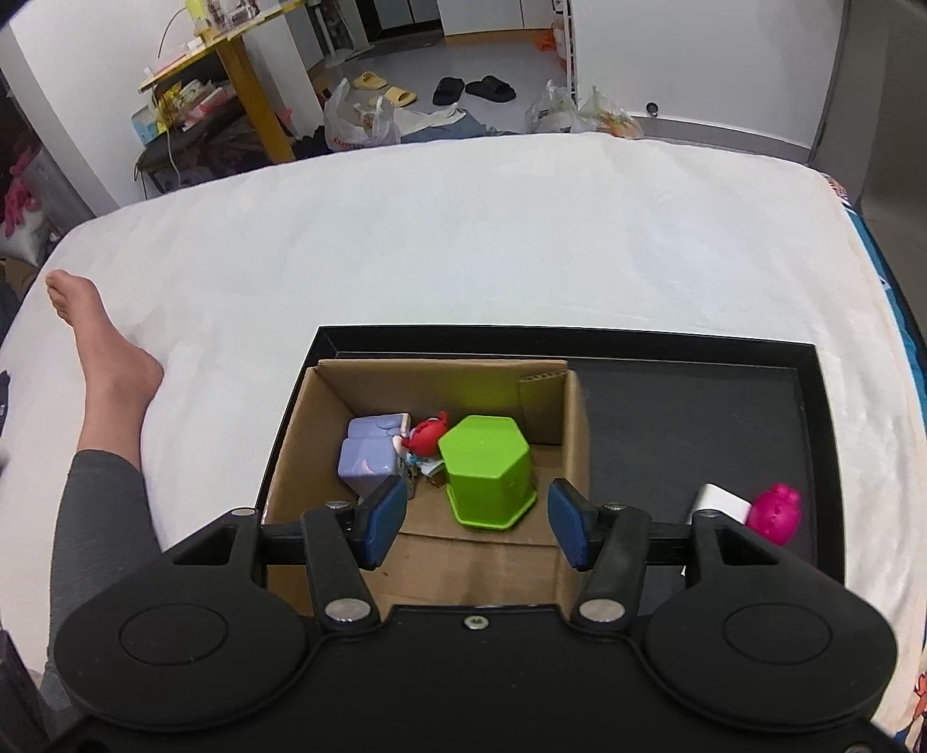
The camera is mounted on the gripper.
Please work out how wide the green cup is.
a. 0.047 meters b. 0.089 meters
a
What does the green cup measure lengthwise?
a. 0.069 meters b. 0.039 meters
a
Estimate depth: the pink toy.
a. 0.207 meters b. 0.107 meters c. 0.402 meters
a
